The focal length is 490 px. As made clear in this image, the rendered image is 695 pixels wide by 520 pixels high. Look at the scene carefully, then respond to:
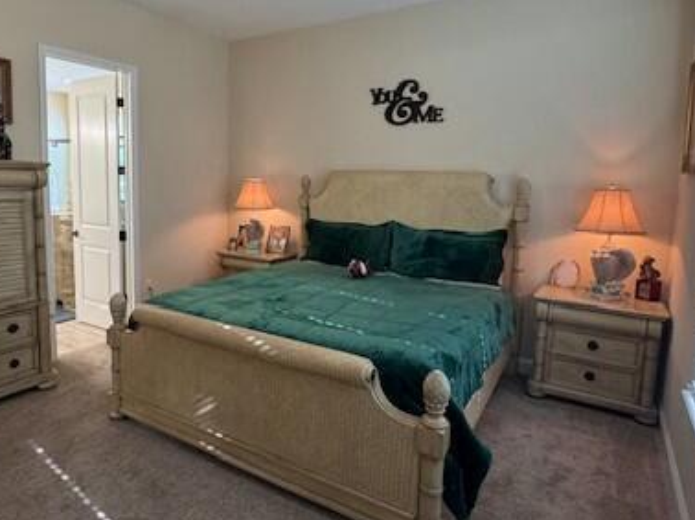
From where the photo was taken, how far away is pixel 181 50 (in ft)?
13.5

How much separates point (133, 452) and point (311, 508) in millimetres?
960

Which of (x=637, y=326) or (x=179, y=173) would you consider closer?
(x=637, y=326)

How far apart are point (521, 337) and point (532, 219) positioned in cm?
83

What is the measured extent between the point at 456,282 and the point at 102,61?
3.03 m

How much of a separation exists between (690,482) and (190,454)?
2108 mm

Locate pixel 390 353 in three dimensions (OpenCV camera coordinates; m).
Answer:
(0.16, 0.36, 2.00)

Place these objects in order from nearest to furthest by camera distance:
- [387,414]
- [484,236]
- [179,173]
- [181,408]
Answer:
1. [387,414]
2. [181,408]
3. [484,236]
4. [179,173]

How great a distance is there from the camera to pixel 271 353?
2.07 m

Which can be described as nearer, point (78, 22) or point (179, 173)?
point (78, 22)

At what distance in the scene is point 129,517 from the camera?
197 centimetres

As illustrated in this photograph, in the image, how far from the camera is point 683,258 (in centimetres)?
286

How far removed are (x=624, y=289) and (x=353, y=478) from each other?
2309mm

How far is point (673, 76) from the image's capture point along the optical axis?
10.4 ft

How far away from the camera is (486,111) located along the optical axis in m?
3.65

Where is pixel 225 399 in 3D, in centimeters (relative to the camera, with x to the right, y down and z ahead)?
(-58, 64, 226)

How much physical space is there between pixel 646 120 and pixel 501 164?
2.88ft

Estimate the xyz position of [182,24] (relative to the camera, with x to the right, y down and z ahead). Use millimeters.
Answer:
(-1456, -2069, 4078)

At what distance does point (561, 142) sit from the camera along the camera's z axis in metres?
3.47

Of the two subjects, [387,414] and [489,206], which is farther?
[489,206]

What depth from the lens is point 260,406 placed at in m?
2.17

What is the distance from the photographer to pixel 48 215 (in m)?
3.30

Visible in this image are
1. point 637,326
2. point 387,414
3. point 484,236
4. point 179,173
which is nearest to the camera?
point 387,414
